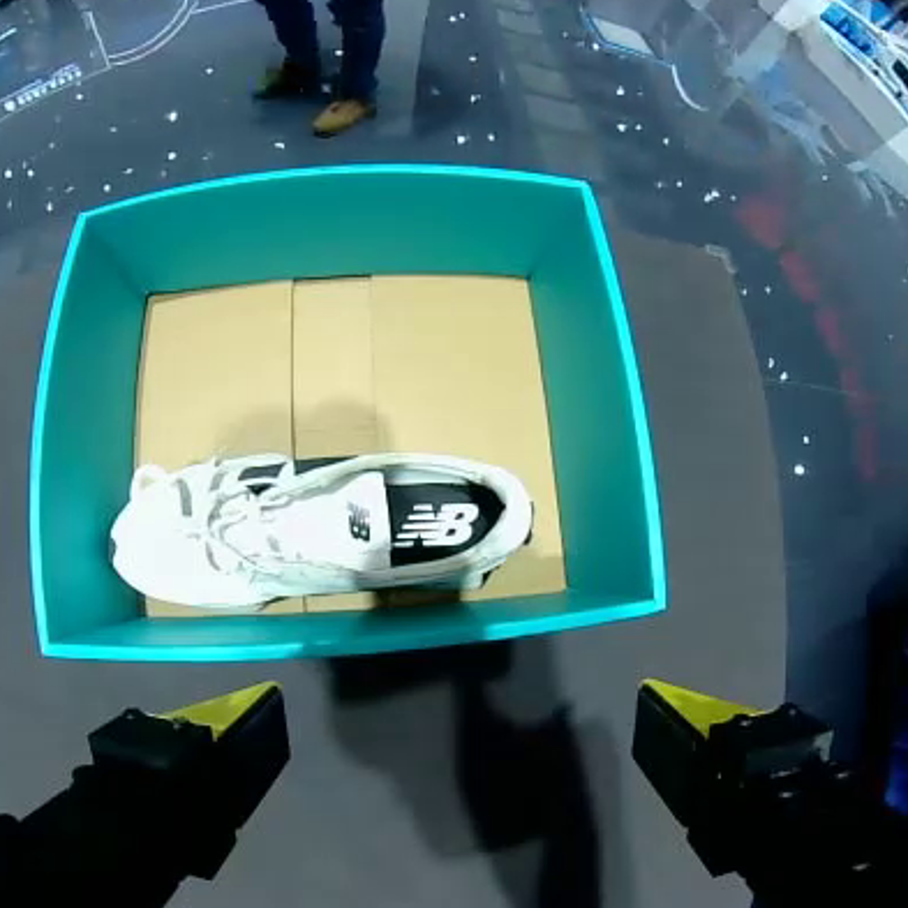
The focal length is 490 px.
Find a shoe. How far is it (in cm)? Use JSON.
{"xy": [243, 532], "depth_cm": 27.1}
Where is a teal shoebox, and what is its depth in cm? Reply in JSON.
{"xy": [361, 220], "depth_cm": 31.0}
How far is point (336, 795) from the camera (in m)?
0.35
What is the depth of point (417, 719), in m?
0.37
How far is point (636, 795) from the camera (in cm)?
40.0
